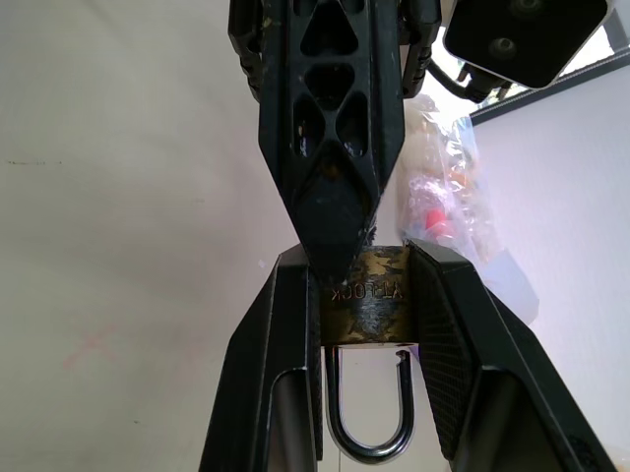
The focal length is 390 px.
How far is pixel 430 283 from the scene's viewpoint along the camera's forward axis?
0.077 metres

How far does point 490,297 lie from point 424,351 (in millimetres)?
22

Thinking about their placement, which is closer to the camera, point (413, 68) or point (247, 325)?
point (247, 325)

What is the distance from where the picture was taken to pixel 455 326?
64 millimetres

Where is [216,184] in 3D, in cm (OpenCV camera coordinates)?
(-5.7, -3.1, 23.7)

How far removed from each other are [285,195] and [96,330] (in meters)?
0.129

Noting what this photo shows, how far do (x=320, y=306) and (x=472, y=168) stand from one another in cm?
57.4

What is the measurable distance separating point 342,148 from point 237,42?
0.146ft

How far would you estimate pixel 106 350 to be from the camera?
6.44 inches

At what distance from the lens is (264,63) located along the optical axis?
78 millimetres

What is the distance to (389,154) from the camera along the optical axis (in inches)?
3.01

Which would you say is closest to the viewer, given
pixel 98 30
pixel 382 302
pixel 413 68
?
pixel 382 302

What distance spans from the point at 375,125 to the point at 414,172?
1.353ft

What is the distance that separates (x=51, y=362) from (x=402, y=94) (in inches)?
6.17

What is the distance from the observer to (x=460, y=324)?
0.207 feet

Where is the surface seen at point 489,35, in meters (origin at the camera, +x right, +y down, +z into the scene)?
(0.061, -0.068, 0.131)

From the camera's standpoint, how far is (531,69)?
135 mm

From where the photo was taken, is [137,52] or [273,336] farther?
[137,52]

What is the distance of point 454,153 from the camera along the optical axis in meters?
0.543

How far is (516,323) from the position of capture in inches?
2.49

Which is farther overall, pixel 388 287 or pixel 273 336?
pixel 388 287

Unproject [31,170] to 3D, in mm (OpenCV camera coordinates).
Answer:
(-114, -27, 157)

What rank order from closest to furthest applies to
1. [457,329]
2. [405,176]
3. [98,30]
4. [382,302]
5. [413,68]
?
1. [457,329]
2. [382,302]
3. [413,68]
4. [98,30]
5. [405,176]
